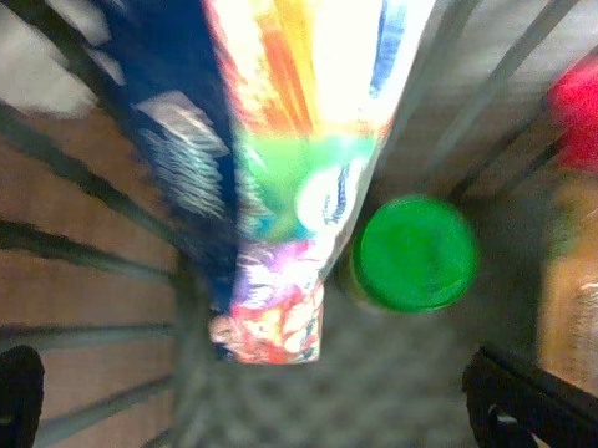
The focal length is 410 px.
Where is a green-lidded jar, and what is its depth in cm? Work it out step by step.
Pixel: (410, 263)
Opposite edges: (395, 310), (432, 199)
Apparent span = sqrt((432 - 395)**2 + (310 - 199)**2) = 117 px
Actual span ~ 6.8 cm
Depth = focal length * actual span / apparent span = 410 * 6.8 / 117 = 23.8 cm
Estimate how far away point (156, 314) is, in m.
0.286
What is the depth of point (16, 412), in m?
0.076
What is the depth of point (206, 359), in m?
0.304
